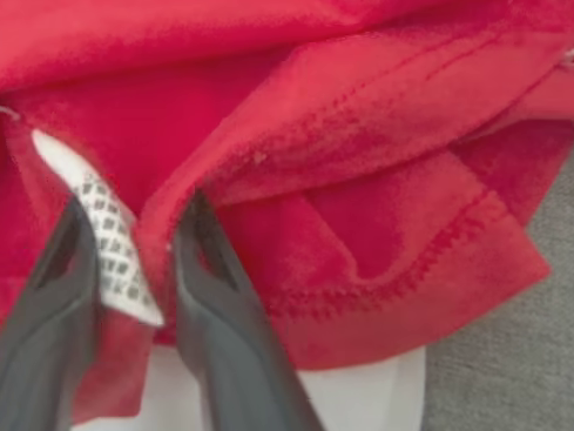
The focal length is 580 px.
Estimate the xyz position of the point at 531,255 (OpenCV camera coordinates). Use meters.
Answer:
(0.046, 0.007, 0.123)

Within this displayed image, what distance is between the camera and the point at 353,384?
4.99 inches

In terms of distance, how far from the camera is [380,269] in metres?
0.121

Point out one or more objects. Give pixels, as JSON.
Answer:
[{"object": "white care label", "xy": [109, 240]}]

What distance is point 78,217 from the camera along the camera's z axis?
86 millimetres

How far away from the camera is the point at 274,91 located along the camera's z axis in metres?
0.106

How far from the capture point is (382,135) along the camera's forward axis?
0.115 metres

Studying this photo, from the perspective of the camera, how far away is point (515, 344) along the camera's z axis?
129mm

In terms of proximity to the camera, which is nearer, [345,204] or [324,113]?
[324,113]

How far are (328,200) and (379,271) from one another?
18 mm

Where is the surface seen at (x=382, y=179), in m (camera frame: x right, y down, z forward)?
(0.019, -0.008, 0.127)

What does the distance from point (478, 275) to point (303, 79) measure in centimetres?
5.2

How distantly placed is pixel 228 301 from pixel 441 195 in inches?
2.50

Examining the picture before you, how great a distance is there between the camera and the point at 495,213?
124 mm

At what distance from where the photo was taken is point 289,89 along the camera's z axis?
106mm

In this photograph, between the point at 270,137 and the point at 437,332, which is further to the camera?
the point at 437,332
